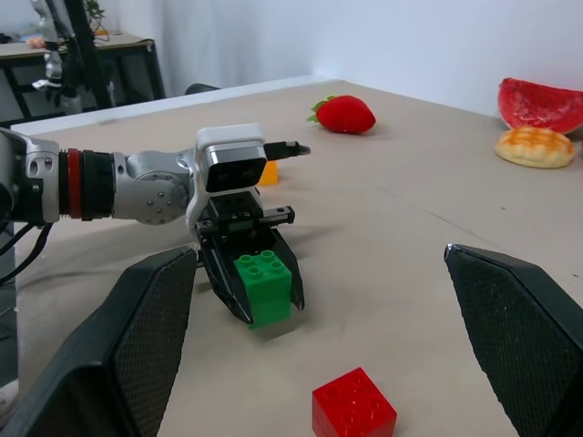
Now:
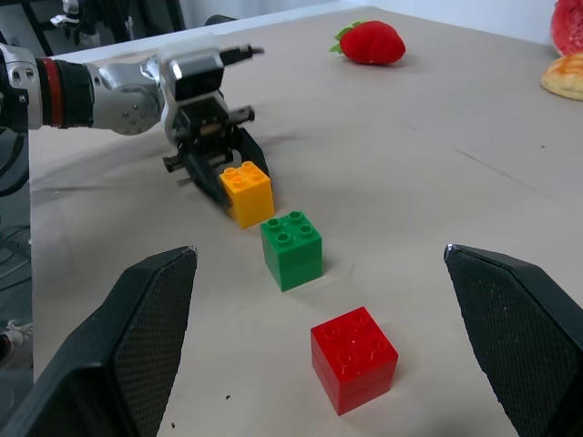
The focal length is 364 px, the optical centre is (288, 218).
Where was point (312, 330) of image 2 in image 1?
[314, 392]
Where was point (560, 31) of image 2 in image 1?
[506, 107]
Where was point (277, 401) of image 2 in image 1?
out of view
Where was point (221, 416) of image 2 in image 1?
out of view
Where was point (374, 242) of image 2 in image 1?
[362, 302]
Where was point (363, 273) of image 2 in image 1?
[353, 333]
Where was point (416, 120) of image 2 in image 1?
[390, 185]
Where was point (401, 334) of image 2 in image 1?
[394, 393]
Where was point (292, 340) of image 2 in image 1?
[291, 404]
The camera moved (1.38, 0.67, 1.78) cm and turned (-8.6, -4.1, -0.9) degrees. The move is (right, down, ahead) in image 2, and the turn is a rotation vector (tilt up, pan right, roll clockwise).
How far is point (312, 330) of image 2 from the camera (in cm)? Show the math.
In image 1: (314, 392)
Lens distortion: small
With the camera's turn undone = (314, 392) rotated by (8.6, 4.1, 0.9) degrees = (336, 330)
Shift in x = 336 - 312 = 24 px
Pixels from centre = 336 - 288 = 48 px
Depth = (focal length * move right - pixels from centre * move ahead) / shift = (364 * 1.38 - 48 * 1.78) / 24 = (502.32 - 85.44) / 24 = 416.88 / 24 = 17.4 cm
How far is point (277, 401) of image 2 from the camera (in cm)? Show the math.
In image 1: out of view, so can't triangulate
Depth by eye ≈ 18.2 cm
